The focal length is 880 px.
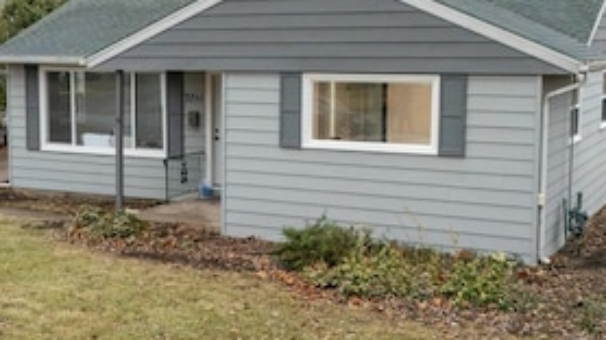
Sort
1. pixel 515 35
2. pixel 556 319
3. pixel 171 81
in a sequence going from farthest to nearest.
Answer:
1. pixel 171 81
2. pixel 515 35
3. pixel 556 319

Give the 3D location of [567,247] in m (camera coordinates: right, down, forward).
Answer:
(3.18, 0.93, 11.07)

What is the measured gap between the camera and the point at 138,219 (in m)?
11.4

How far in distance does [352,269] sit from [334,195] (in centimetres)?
162

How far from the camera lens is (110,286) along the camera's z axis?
8738 mm

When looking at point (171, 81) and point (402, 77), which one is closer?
point (402, 77)

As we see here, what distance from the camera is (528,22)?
1133 centimetres

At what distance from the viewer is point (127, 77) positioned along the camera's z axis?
44.8ft

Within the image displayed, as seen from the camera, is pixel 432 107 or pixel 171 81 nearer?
pixel 432 107

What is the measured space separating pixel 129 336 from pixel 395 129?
438cm

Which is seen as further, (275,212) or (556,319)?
(275,212)

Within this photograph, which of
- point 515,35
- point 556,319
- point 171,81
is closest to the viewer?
point 556,319

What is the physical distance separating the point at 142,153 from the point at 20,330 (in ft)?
21.5

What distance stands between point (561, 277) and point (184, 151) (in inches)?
250

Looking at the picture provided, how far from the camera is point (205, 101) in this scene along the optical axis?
44.6 ft

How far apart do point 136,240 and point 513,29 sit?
199 inches

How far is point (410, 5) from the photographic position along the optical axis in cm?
988

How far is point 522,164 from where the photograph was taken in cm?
971

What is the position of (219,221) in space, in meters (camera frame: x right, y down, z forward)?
(-1.17, 0.70, 12.06)

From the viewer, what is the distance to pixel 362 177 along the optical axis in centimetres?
1037

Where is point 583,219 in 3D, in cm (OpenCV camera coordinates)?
(354, 62, 1166)

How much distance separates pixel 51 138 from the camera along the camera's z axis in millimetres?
14218

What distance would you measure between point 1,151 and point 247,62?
11385mm
